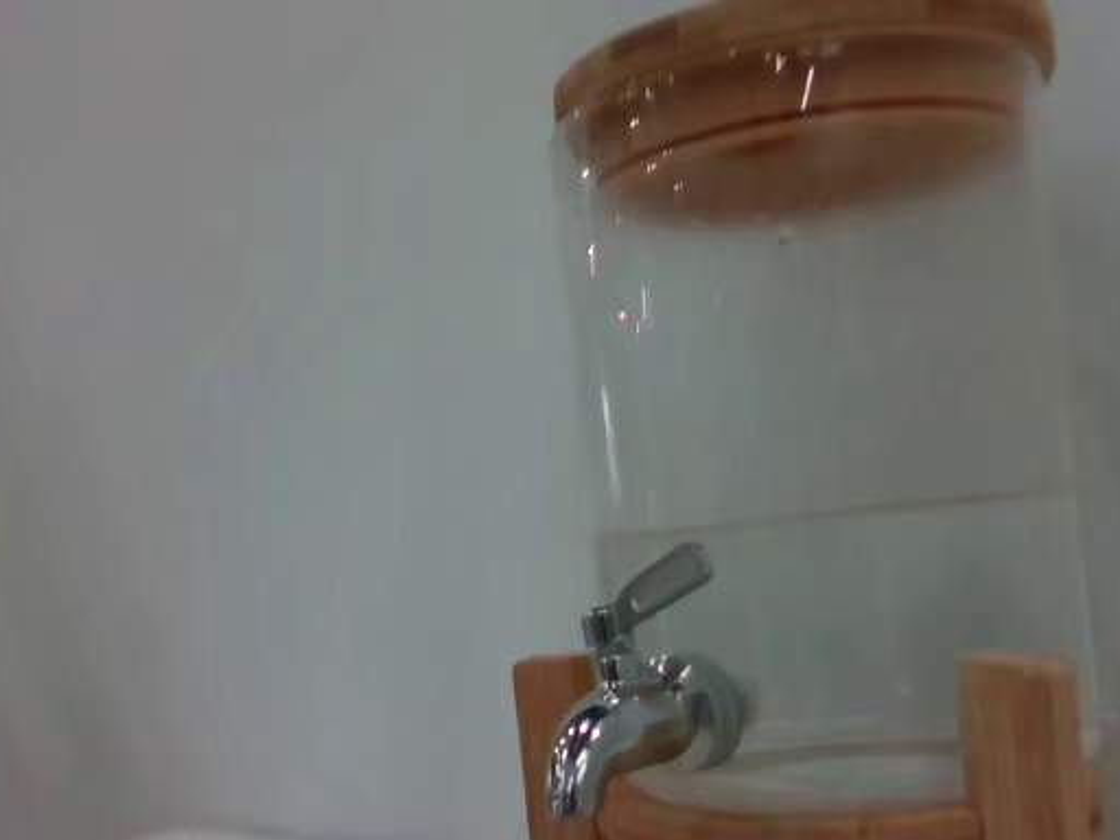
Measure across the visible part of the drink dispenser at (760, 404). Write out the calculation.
Actual span ≈ 14.5 cm
Edge pixels: (584, 412), (1065, 392)
Span in the image = √((1065 − 584)² + (412 − 392)²) = 481 px
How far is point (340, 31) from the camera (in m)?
0.748
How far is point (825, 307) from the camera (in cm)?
36.1
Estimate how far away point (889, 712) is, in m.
0.360
